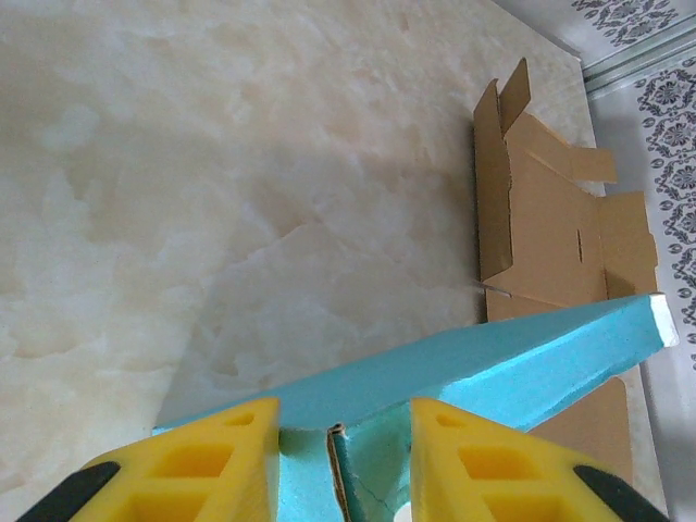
> How far forward along the tool axis does the box located at (559, 247) sit relative to the gripper's fingertips? Roughly is fine.
33 cm.
> Where does the box located at (559, 247) sit laterally compared with the fingertips? Roughly is fine.
Right: 22 cm.
